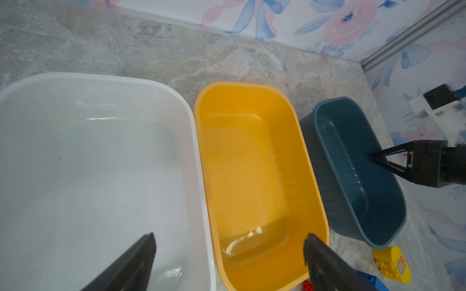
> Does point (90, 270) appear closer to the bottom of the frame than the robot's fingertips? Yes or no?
Yes
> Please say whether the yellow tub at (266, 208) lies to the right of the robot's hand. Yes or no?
Yes
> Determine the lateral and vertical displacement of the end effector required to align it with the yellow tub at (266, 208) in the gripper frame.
0.062m to the right / 0.113m down
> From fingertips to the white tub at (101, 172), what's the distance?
Approximately 0.184m
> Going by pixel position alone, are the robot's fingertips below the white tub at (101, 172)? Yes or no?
Yes
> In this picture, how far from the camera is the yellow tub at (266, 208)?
Approximately 0.266m
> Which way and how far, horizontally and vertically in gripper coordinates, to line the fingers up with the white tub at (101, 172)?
0.151m to the left / 0.023m down
